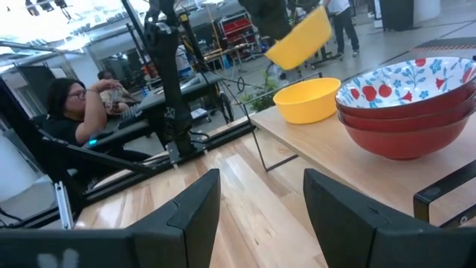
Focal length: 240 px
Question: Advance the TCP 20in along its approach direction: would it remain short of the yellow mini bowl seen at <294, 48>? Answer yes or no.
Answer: no

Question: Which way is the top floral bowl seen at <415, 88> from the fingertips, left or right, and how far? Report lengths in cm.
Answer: right 18.9cm

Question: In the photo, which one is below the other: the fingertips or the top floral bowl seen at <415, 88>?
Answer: the fingertips

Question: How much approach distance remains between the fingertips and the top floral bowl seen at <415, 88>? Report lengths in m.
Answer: 0.176m

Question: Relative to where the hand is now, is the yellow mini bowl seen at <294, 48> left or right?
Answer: right

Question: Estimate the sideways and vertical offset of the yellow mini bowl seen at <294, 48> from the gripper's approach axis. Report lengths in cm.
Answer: right 8.5cm; up 5.0cm

